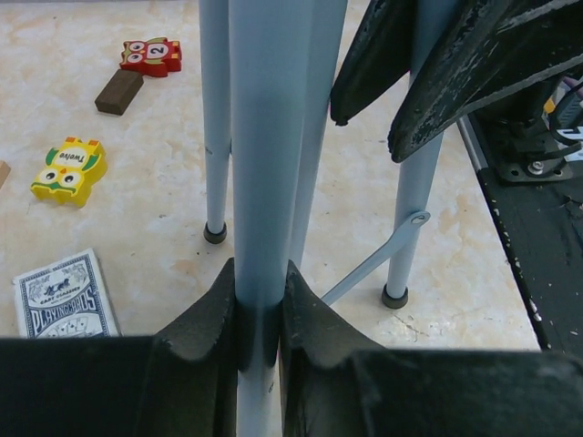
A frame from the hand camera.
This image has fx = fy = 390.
Which sits in front relative to the camera, pixel (x=150, y=299) or pixel (x=412, y=368)? pixel (x=412, y=368)
What's the distance from my viewpoint to pixel (x=308, y=296)? Answer in mm. 107mm
In this photo, does the card deck at pixel (x=65, y=296) lie less than 100mm from the point the shot was taken from? no
So how far away from us is the yellow owl block at pixel (x=69, y=170) in this picture? Answer in mm. 356mm
What's the camera's distance to pixel (x=108, y=242)? Answer in mm. 337mm
Find the distance between pixel (x=135, y=234) and the camera. Answer in mm. 342mm
